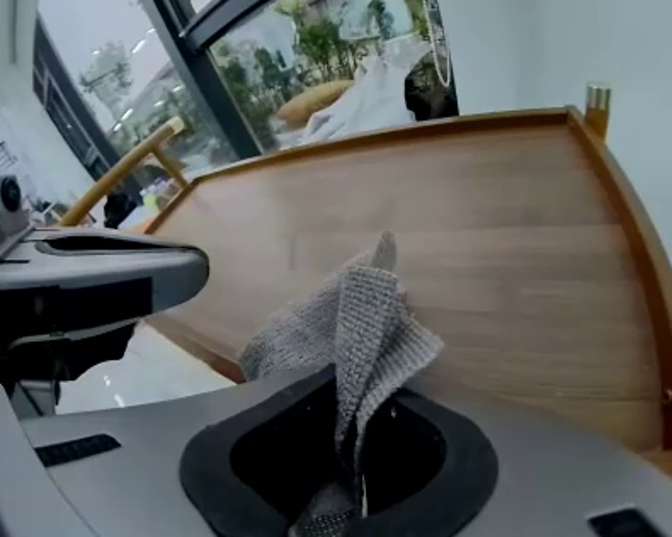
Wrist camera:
Prompt: State how much farther from the camera the spot at (385, 121) is than the spot at (574, 238). I need it in centimeters. Number only.
Response: 30.2

Prompt: How much is the distance from the spot at (381, 369) to the cloth seen at (351, 316)? I need it in centimeters. Number only.
Response: 2.2

Prompt: Identify whichever of the cloth seen at (351, 316) and the spot at (247, 254) lies farther from the camera.
Response: spot at (247, 254)

Prompt: From where this photo was taken, how far away is the spot at (381, 369)? I need it in centimeters. Number only.
Response: 7.8

Prompt: Say which is nearer to the lens: the spot at (429, 311) or the spot at (546, 99).
Response: spot at (429, 311)

